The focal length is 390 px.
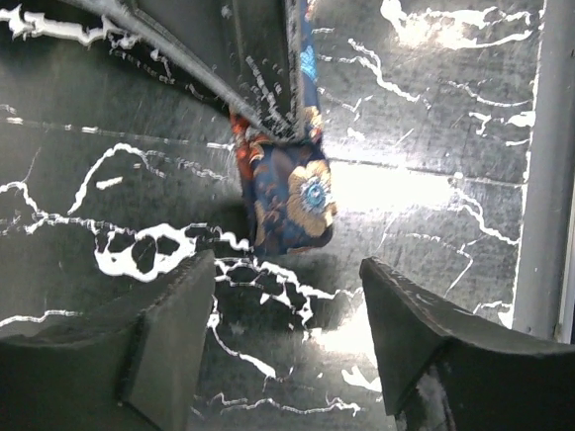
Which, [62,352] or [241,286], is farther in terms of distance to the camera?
[241,286]

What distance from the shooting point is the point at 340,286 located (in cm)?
18.3

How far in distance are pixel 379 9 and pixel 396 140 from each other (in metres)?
0.063

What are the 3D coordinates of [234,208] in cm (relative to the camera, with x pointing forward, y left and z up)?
(17.7, 2.4, 0.3)

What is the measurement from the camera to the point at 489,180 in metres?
0.188

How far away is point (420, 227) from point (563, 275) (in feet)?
0.269

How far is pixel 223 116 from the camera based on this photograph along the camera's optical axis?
0.176 metres

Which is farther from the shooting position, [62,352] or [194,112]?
[194,112]

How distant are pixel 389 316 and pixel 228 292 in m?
0.086

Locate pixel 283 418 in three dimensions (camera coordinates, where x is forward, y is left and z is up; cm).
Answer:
(18.2, 0.2, -9.6)

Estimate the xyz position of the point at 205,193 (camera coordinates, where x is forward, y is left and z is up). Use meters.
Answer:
(0.176, 0.037, 0.010)

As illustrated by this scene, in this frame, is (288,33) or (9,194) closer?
(288,33)

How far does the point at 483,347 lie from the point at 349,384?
0.135 metres

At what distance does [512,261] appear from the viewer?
190 mm

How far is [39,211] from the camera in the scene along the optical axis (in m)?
0.170

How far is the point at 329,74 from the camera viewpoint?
0.180m

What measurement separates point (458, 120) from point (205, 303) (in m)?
0.145

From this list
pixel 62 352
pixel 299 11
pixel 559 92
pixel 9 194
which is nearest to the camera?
pixel 62 352

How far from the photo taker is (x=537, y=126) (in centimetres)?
19.0

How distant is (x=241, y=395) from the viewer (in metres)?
0.180

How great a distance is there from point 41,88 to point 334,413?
0.655 ft

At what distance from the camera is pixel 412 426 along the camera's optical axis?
0.302ft

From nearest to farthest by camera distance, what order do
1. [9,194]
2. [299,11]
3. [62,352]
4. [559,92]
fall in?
[62,352]
[299,11]
[9,194]
[559,92]
